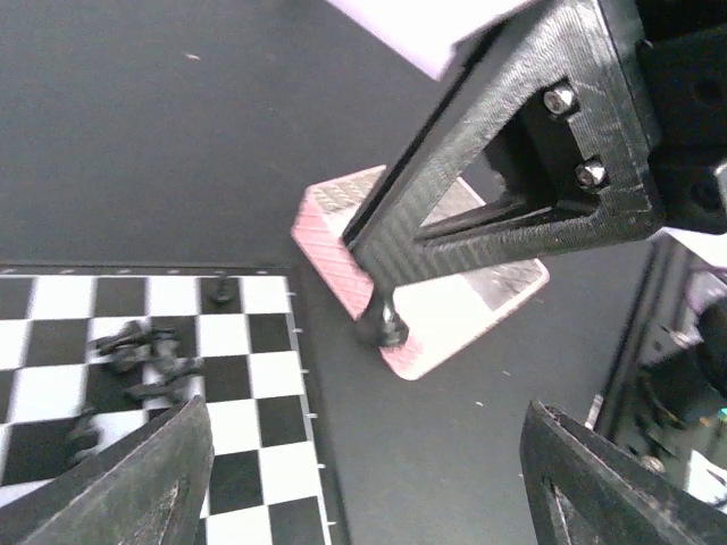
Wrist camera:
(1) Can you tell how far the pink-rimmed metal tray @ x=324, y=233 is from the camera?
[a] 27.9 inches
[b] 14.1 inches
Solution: b
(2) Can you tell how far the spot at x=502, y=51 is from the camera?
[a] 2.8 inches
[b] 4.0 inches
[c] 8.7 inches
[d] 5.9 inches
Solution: b
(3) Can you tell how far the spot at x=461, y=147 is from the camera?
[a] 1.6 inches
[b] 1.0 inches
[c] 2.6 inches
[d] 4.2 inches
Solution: d
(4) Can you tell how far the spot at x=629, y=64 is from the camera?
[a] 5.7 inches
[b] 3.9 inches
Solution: b
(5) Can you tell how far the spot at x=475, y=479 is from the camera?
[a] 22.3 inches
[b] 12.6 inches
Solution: b
